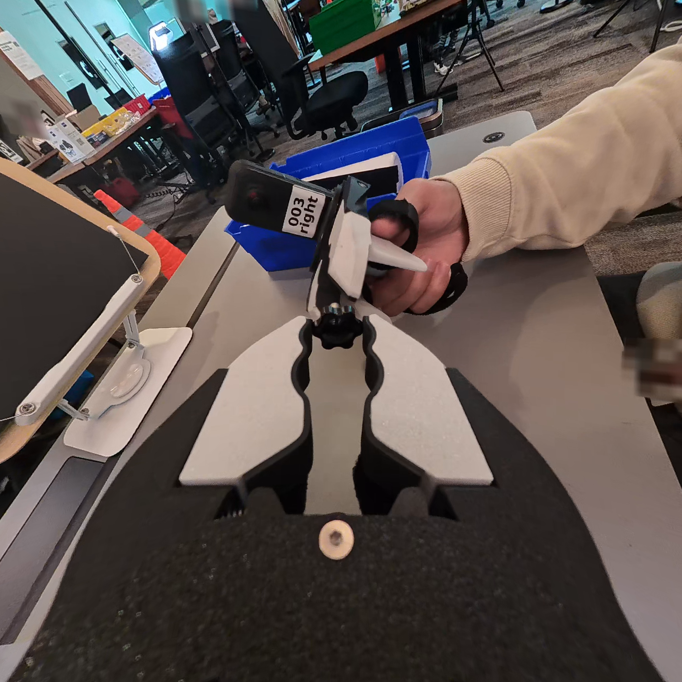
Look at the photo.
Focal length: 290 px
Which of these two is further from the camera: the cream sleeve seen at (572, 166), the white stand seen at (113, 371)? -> white stand
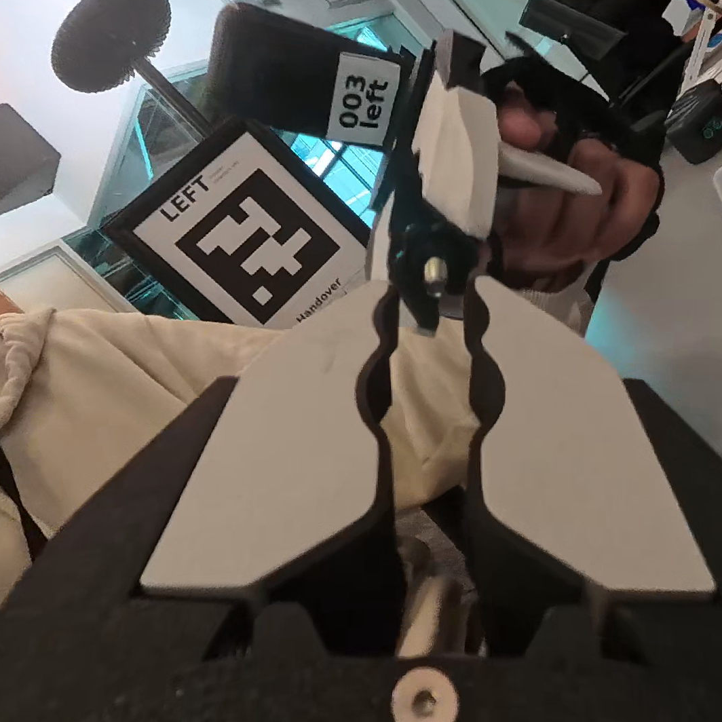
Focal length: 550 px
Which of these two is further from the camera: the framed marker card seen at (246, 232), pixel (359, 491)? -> framed marker card seen at (246, 232)
